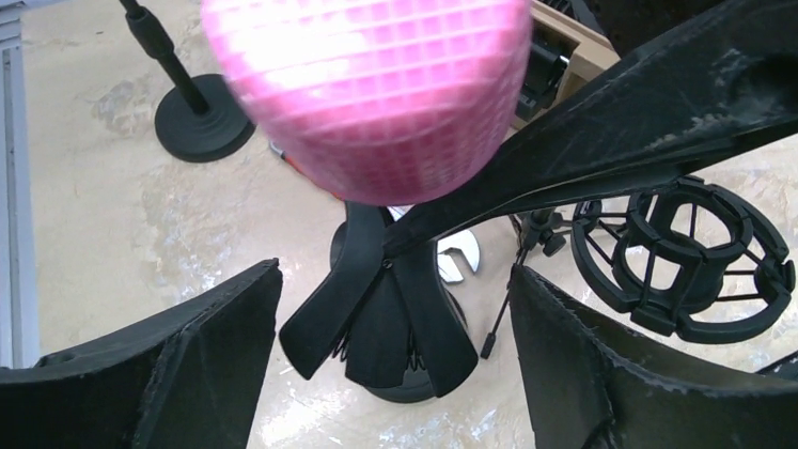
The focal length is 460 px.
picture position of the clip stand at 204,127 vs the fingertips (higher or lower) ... higher
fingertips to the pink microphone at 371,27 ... 109 millimeters
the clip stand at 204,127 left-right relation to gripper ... left
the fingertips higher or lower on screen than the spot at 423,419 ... higher
